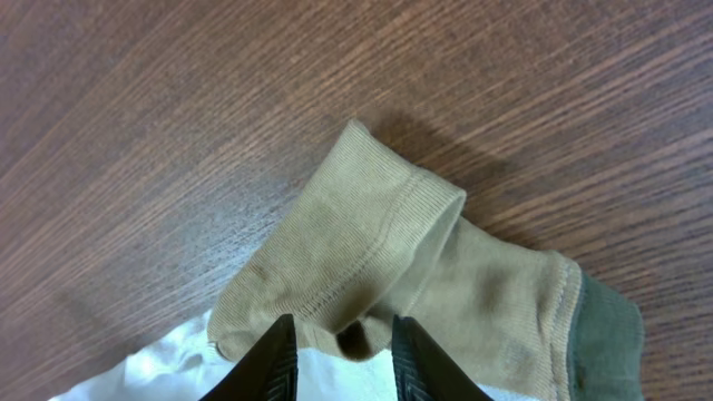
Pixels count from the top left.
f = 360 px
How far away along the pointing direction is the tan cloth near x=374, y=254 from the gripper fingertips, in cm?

2.4 centimeters

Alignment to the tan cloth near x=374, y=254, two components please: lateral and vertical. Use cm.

Right by 0.7 centimeters, up by 0.8 centimeters

